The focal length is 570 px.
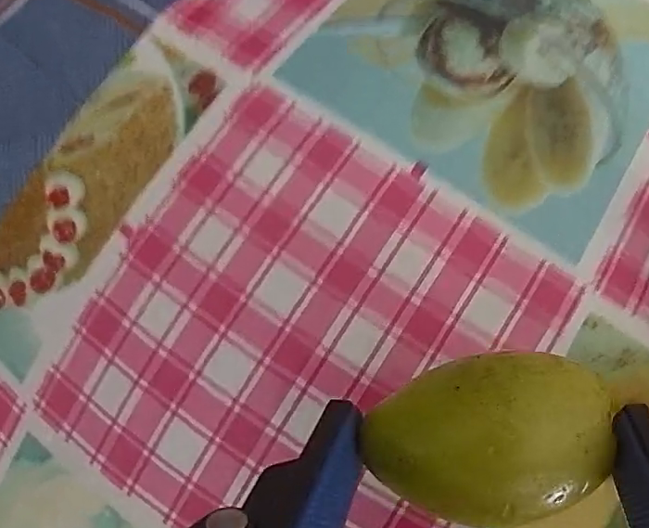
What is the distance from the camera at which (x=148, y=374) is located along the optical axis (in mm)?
158

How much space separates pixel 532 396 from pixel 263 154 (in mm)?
110

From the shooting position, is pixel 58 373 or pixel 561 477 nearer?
pixel 561 477

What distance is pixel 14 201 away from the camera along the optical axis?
0.17m

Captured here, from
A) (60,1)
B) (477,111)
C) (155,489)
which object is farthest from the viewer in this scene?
(60,1)

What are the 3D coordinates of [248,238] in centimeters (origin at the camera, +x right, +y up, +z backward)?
(-2.3, 0.7, -16.6)

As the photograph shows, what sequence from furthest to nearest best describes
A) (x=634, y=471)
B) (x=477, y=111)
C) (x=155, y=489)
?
(x=477, y=111) > (x=155, y=489) > (x=634, y=471)

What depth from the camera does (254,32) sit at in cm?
18.3

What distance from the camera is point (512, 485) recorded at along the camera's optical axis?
0.09 metres

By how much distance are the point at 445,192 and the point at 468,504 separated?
0.312 ft

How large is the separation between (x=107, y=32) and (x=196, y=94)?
1.98 inches

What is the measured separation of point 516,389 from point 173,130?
0.13 metres

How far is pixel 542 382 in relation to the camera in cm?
10.0

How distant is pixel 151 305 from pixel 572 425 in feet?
0.39

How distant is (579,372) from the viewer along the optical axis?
10.2 cm

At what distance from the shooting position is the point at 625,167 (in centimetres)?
16.4

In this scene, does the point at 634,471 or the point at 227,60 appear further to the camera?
the point at 227,60

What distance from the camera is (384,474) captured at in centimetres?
10.8

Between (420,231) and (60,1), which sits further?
(60,1)

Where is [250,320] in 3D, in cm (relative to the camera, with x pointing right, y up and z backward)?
(-2.1, -1.6, -16.0)

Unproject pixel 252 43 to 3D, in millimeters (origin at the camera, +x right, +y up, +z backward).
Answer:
(-27, 73, -182)

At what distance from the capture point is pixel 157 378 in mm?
157
